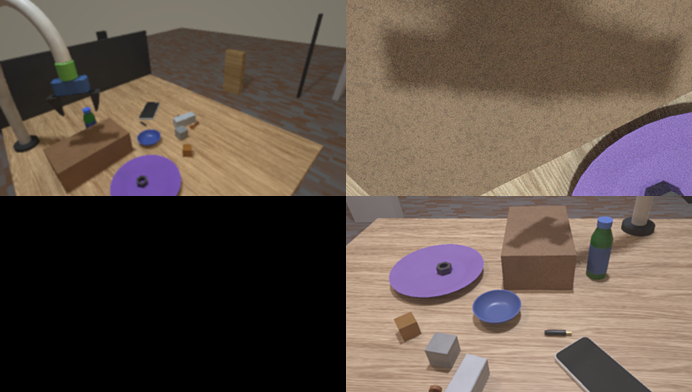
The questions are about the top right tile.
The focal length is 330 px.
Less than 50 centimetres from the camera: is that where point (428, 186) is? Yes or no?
yes

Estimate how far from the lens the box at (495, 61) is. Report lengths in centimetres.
Looks like 18.6 centimetres.

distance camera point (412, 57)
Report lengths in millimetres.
It's about 184 millimetres away.

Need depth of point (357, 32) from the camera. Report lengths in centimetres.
It's about 17.7 centimetres away.

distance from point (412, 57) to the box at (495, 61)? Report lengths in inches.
They're about 1.8 inches apart.

